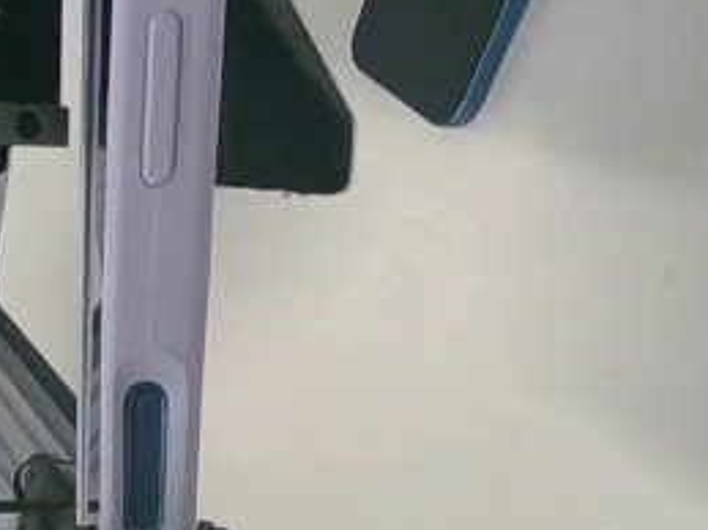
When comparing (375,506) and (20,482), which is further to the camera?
(20,482)

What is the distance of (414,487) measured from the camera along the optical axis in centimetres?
38.9

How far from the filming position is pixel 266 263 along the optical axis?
1.538 ft

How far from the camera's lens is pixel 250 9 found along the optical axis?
201 mm

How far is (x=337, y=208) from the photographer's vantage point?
43.3 cm

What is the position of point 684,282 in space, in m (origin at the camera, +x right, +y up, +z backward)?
(0.088, -0.006, -0.312)

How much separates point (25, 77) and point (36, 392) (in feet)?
1.578

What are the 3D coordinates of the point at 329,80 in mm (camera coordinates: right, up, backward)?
(-5, 31, -193)

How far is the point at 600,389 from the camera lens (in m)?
0.330

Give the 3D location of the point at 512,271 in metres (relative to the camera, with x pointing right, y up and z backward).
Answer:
(0.050, -0.003, -0.360)

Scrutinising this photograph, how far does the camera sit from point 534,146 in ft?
1.172

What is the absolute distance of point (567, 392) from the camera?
0.339 metres

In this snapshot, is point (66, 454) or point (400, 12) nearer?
point (400, 12)

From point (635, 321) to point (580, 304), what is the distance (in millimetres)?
20

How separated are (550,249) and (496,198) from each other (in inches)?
1.15

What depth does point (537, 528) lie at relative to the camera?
0.343 meters

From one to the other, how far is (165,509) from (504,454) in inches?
9.77

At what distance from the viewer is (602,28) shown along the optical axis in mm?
341

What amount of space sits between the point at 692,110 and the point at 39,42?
0.585 ft

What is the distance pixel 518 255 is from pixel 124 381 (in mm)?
251
